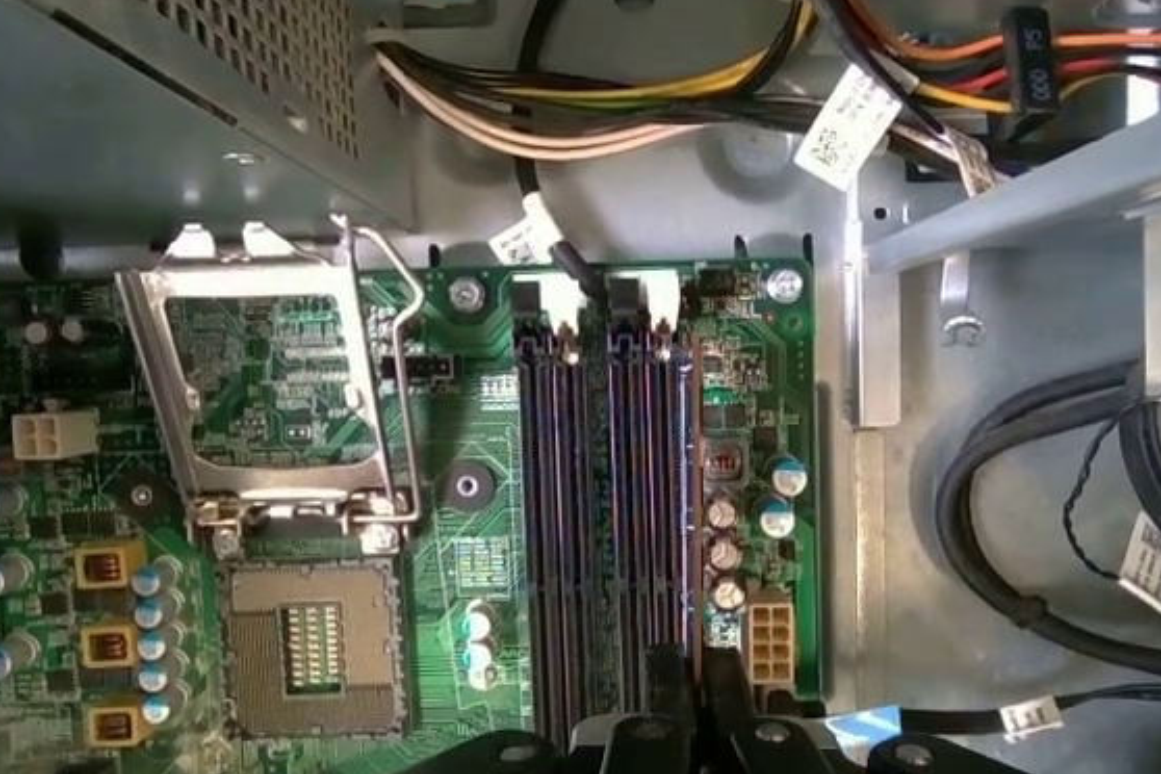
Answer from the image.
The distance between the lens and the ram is 181 millimetres.
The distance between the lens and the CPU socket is 189 millimetres.
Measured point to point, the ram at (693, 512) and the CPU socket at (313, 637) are 93 millimetres apart.
